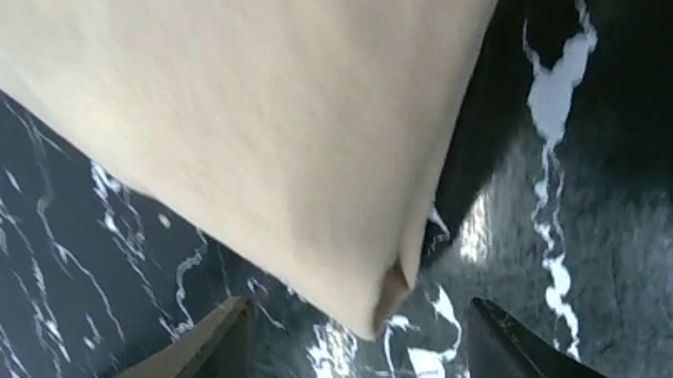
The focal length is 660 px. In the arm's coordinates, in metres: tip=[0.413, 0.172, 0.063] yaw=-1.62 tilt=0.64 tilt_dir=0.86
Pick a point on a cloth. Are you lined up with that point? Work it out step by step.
Cloth: at (239, 5)
Going straight down, the gripper lands at: (457, 212)
Gap right in the picture ≈ -0.050 m
Gap up in the picture ≈ 0.059 m
Picture right, in the arm's axes = (cos(yaw), sin(yaw)) = (cos(-1.62), sin(-1.62)) = (-0.049, -0.999)
Picture up, in the arm's axes = (-sin(yaw), cos(yaw)) = (0.999, -0.049)
Move = gap right * picture right + gap up * picture up = -0.050 * (-0.049, -0.999) + 0.059 * (0.999, -0.049) = (0.061, 0.047) m
Target = tip + move = (0.413, 0.172) + (0.061, 0.047) = (0.474, 0.219) m
Distance to move = sqrt(0.061^2 + 0.047^2) = 0.077 m
Lined up (within 0.02 m)? 0.077 >= 0.02, so no
